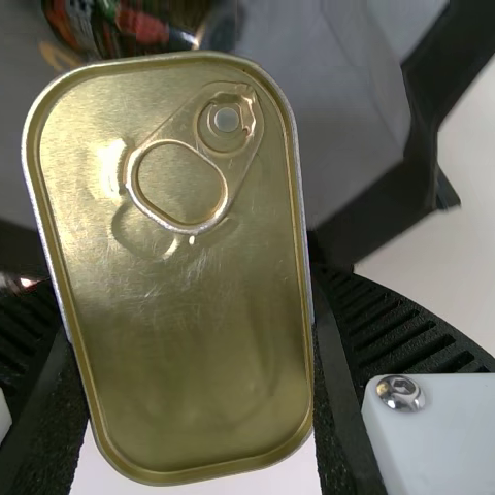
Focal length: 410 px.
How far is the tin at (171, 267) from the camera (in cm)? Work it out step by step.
Real span ≈ 5.4 cm
Edge pixels: (56, 289), (306, 243)
Span in pixels = √((306 − 56)² + (289 − 243)²) = 254 px
Depth = focal length × real span / span in pixels = 410 × 5.4 / 254 = 8.7 cm
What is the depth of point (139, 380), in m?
0.089
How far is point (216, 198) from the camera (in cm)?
8.5
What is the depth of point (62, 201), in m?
0.082
